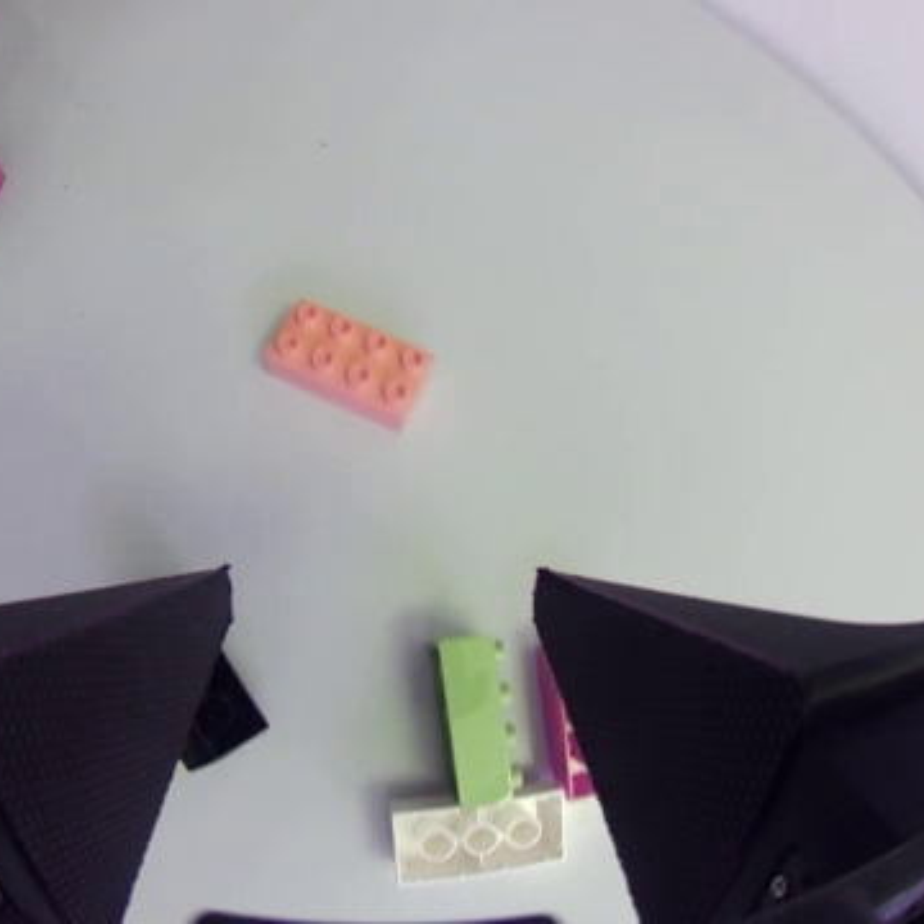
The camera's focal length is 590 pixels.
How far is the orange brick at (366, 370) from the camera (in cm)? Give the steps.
Real span: about 6.2 cm
Edges: (279, 331), (420, 394)
Span in the image = sqrt((420 - 279)^2 + (394 - 331)^2) = 154 px
Depth = focal length * real span / span in the image = 590 * 6.2 / 154 = 23.8 cm
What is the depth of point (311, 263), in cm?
27.0
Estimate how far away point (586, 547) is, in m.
0.231
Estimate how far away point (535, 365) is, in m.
0.258
